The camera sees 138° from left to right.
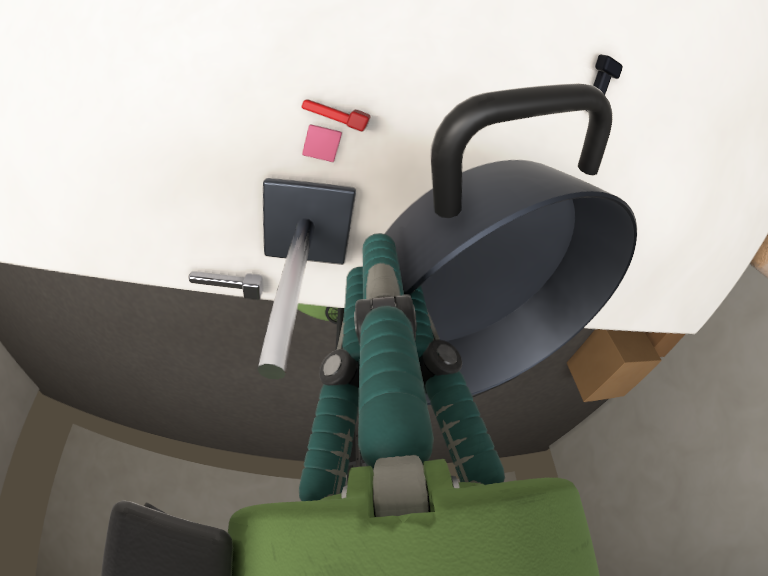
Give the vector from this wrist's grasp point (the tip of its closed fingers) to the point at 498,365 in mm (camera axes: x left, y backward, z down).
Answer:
(-93, -109, 65)

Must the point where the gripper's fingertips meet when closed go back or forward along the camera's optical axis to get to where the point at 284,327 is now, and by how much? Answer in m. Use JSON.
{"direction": "forward", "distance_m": 0.089}

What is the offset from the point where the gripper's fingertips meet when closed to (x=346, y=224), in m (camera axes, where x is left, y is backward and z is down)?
(0.040, -0.211, -0.067)

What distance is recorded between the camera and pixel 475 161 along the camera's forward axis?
12.32 inches

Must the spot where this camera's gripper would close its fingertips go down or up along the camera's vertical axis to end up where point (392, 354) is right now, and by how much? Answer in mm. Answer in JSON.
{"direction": "down", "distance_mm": 17}

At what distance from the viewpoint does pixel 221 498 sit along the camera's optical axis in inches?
125.27

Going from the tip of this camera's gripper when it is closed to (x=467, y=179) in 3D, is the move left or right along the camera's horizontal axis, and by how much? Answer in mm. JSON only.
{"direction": "right", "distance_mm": 37}

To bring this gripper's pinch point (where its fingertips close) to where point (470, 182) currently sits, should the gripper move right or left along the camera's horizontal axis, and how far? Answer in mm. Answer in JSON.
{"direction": "right", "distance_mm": 37}

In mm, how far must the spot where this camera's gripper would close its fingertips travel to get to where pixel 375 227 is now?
240

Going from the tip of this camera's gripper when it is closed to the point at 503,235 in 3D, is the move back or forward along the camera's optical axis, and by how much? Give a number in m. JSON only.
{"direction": "forward", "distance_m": 0.043}

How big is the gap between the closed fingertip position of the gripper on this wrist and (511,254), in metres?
0.102

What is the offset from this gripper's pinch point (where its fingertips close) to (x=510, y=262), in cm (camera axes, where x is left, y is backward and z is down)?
(-8.3, -6.5, -1.4)

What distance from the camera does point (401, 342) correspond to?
7.1 cm

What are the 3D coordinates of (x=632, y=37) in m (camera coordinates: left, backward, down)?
(-0.276, -0.198, -0.279)

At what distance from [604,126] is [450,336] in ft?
0.618

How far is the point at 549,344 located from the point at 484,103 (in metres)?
0.209

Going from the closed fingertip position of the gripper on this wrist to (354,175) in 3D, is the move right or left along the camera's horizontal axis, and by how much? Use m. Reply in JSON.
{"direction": "left", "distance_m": 0.030}

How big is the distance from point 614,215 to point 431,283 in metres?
0.115

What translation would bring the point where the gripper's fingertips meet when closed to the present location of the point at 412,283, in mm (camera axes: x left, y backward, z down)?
(-11, 21, 1)

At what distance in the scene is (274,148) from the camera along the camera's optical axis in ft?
0.954
